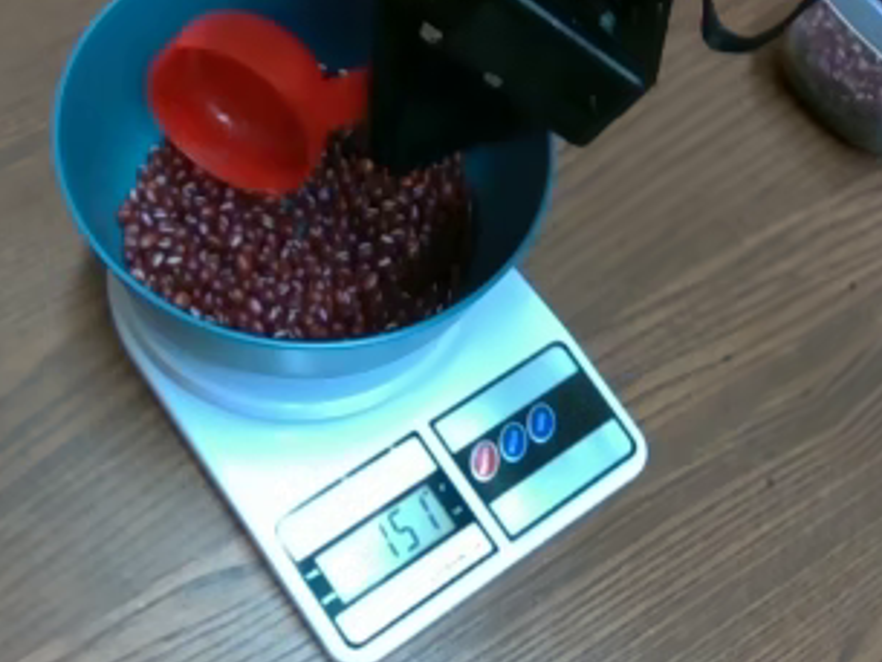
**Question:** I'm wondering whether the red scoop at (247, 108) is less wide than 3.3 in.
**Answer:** yes

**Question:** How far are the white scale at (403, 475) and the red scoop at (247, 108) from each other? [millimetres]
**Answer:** Somewhere around 142 mm.

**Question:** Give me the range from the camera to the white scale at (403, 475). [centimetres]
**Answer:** 35.6 cm or so.

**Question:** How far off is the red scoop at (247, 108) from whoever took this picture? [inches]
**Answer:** The red scoop at (247, 108) sits about 12.6 in away.

